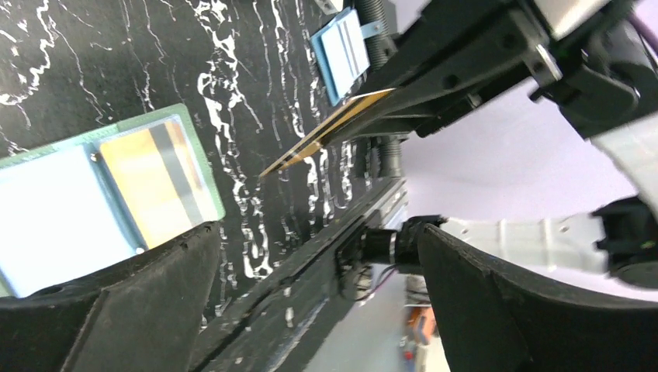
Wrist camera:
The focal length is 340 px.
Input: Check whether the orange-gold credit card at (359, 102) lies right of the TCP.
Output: yep
